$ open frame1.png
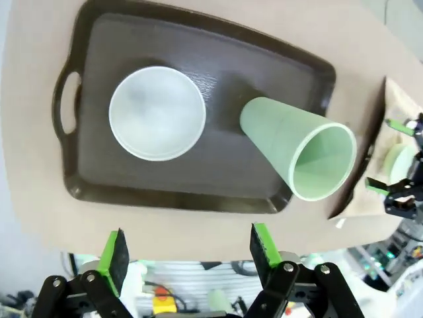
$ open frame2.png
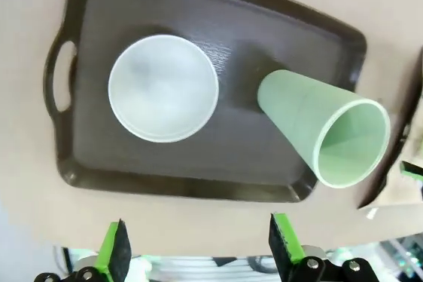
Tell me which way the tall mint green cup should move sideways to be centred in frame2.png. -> Left.
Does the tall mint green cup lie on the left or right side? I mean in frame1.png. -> Right.
